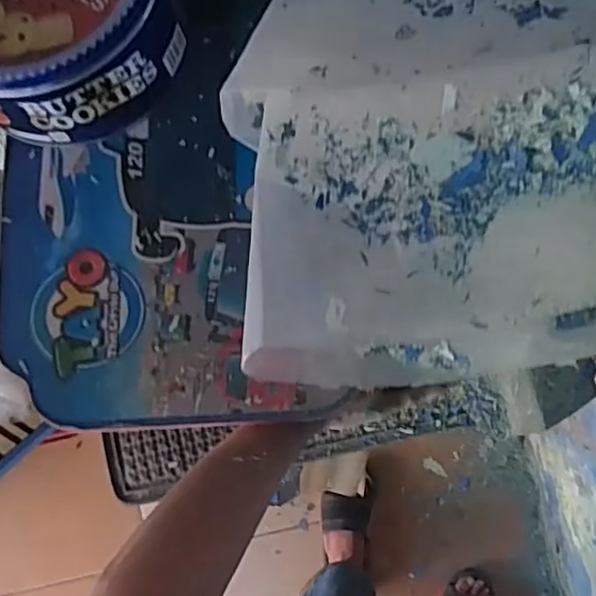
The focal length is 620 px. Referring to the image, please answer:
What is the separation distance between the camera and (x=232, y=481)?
377 mm

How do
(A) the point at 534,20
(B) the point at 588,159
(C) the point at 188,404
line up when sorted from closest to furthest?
(B) the point at 588,159
(A) the point at 534,20
(C) the point at 188,404

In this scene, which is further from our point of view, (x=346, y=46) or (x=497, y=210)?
(x=346, y=46)

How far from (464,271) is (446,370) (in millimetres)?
51

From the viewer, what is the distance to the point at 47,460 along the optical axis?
4.884 feet

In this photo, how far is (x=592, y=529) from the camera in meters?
0.805

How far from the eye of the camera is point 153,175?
20.05 inches

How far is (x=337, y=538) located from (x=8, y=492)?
785mm

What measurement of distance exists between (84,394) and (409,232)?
0.270 m

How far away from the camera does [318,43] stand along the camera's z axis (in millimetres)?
401

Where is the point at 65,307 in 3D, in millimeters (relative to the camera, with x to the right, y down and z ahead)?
(-169, 11, 482)

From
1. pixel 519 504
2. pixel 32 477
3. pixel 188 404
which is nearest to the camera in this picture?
pixel 188 404

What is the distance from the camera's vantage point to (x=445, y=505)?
1200 mm

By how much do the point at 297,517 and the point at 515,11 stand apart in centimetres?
105.7

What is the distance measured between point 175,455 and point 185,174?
24.5 cm

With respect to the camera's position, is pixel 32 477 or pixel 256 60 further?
pixel 32 477

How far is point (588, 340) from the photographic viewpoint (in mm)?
281

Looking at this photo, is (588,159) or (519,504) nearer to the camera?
(588,159)

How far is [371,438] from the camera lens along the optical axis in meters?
0.552

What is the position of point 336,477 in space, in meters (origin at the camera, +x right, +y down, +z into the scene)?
(0.063, 0.284, 0.946)

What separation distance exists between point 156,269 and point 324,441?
21.2 centimetres

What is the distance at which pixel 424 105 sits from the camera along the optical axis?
0.341 meters

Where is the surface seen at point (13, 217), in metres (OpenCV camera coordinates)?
(-0.213, -0.057, 0.506)
